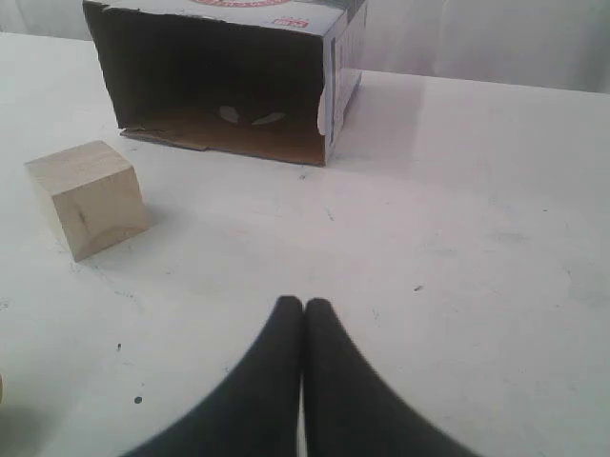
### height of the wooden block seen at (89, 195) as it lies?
about 6 centimeters

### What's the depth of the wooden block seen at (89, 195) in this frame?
about 35 centimeters

